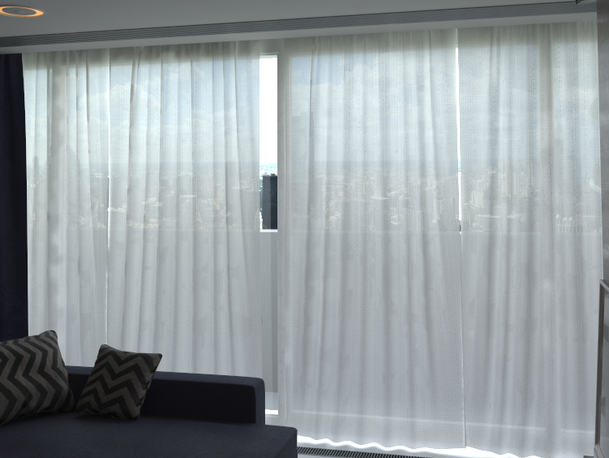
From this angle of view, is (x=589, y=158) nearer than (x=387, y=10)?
No

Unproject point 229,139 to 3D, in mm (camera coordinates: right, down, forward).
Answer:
(-494, -594, 4726)

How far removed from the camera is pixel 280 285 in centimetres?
480

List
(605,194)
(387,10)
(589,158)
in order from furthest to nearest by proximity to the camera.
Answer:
(589,158)
(387,10)
(605,194)

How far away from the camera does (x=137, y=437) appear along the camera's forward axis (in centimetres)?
381

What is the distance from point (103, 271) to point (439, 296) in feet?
7.57

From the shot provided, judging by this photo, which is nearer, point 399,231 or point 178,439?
point 178,439

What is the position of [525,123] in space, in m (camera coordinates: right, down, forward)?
(1.32, -0.63, 4.19)

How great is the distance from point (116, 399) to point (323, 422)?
131 centimetres

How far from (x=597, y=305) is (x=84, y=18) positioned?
3.36 metres

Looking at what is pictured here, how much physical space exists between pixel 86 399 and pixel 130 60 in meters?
2.25

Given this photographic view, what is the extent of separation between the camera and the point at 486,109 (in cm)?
428

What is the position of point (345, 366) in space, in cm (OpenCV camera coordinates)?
(26, 85, 457)

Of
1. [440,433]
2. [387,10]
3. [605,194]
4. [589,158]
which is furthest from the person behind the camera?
[440,433]

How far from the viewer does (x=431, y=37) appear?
4.28 metres

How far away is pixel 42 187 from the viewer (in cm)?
518

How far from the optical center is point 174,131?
489 centimetres

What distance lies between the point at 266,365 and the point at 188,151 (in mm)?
1527

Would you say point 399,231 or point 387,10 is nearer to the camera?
point 387,10

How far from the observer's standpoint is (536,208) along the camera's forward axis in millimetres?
4199

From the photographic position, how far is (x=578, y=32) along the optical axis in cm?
411

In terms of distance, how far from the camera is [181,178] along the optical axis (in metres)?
4.86

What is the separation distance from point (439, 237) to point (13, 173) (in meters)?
3.03
